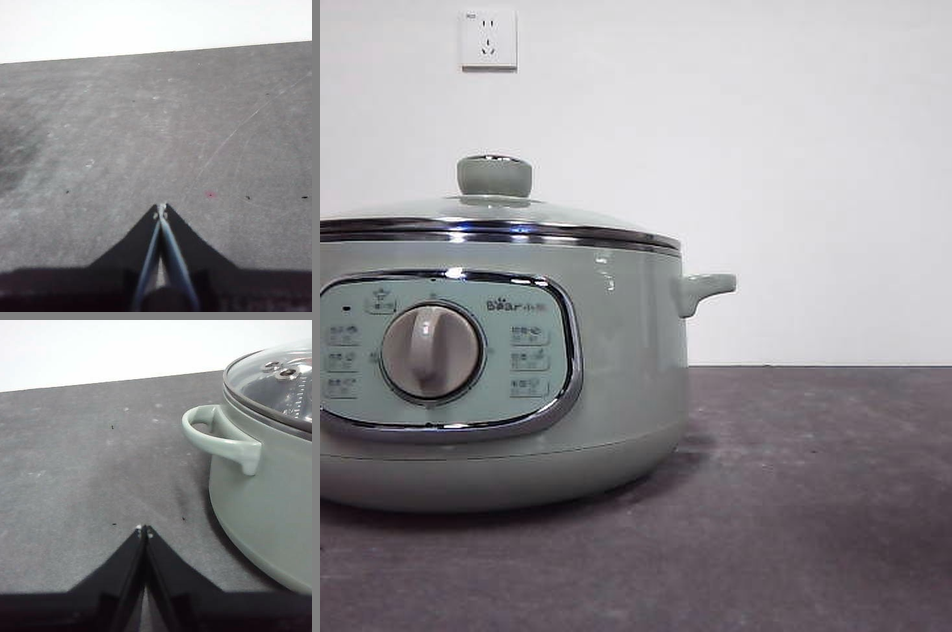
ok so the point at (160, 356) and the pot at (282, 502), which one is further away from the camera in this shot
Format: JSON
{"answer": "point at (160, 356)"}
ok so the point at (75, 416) and the point at (107, 549), which one is further away from the camera in this shot
Format: JSON
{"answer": "point at (75, 416)"}
ok so the point at (116, 421) and the point at (291, 584), which one is further away from the camera in this shot
Format: JSON
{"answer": "point at (116, 421)"}
ok so the point at (64, 527) and the point at (229, 466), which one is further away from the camera in this shot
Format: JSON
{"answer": "point at (64, 527)"}
